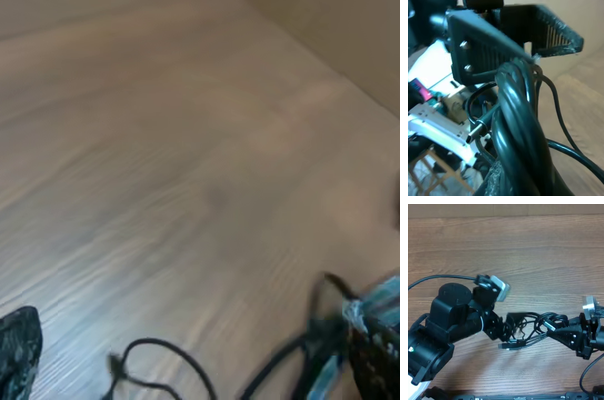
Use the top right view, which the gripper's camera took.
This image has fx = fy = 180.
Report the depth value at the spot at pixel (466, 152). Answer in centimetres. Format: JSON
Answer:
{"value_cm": 42.5}
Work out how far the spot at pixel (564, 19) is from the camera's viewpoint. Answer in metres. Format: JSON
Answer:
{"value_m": 0.887}
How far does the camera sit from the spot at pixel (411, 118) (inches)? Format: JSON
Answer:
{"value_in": 16.8}
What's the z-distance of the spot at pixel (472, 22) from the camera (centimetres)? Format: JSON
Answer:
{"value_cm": 13.9}
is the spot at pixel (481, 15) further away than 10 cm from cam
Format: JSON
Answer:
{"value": true}
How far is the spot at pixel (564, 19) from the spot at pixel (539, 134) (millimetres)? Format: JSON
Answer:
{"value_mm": 968}
